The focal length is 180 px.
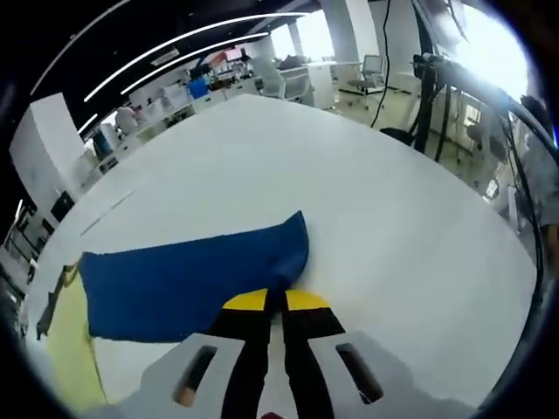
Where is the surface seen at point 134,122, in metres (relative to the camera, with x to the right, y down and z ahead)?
(-3.259, -2.021, 2.967)

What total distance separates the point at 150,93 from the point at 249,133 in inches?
349.51

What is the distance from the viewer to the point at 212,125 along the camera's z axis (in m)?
0.494

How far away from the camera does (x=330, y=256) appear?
5.23 inches

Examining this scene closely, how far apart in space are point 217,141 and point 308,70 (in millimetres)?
2391

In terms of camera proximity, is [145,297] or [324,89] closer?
[145,297]

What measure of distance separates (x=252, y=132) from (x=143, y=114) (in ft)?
7.205

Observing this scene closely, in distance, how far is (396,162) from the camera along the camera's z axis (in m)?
0.184

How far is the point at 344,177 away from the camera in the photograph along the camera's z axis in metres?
0.189

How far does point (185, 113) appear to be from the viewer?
3.924m

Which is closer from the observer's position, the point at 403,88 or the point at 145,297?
the point at 145,297

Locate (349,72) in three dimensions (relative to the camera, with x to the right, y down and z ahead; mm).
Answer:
(1379, -2577, 2526)

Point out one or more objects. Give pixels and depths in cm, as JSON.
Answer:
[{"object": "blue sleeve", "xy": [188, 279], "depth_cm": 14.4}]

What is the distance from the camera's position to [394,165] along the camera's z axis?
181 millimetres

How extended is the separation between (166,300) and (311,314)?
0.131 meters

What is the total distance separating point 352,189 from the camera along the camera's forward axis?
173 millimetres

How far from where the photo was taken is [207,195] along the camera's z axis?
0.763ft

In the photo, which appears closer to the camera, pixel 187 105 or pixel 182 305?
pixel 182 305
